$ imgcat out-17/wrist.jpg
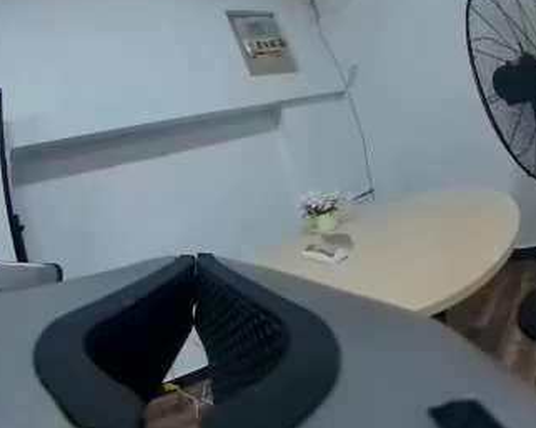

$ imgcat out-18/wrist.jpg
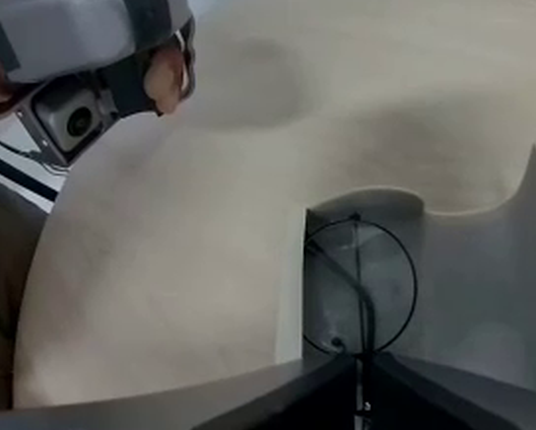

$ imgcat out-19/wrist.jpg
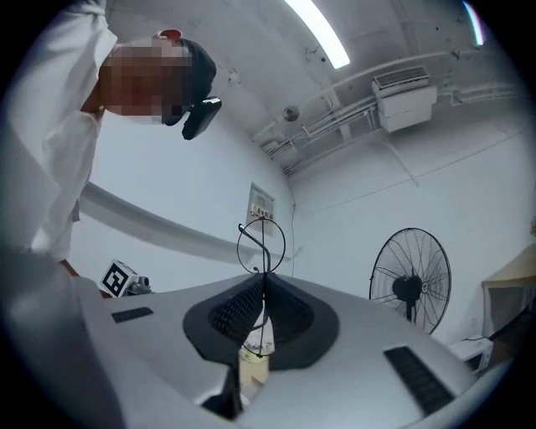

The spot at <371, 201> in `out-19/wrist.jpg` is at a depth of 134.8 cm.
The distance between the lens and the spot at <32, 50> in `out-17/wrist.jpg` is 74.5 cm.
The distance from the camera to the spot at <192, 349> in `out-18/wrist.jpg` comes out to 13.8 cm.
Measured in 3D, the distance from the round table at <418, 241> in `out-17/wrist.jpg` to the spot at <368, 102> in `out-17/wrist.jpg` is 155.7 cm.
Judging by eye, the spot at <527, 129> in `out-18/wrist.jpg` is 9.7 cm from the camera.
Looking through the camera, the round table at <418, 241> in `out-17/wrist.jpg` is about 70.6 cm away.
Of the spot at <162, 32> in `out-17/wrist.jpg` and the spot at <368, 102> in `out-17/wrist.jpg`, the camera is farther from the spot at <368, 102> in `out-17/wrist.jpg`.
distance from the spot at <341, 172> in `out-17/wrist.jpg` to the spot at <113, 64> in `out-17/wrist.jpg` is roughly 168.4 cm
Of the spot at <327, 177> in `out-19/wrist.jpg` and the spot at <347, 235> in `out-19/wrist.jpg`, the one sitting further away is the spot at <327, 177> in `out-19/wrist.jpg`.
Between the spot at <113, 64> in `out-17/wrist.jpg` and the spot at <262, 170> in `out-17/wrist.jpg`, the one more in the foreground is the spot at <113, 64> in `out-17/wrist.jpg`.
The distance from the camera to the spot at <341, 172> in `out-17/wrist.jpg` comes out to 186.6 cm.
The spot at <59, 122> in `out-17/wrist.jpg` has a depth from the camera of 87.3 cm.
